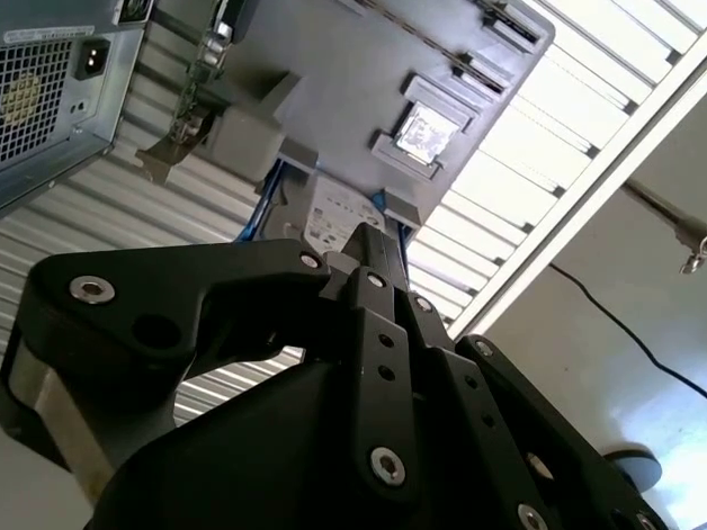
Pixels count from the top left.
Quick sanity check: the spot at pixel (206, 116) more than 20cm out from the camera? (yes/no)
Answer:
yes
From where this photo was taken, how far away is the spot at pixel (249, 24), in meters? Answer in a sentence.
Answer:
The spot at pixel (249, 24) has a depth from the camera of 0.275m.
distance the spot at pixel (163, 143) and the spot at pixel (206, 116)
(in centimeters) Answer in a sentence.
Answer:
Measured in 3D, the distance from the spot at pixel (163, 143) to the spot at pixel (206, 116) is 5.5cm.
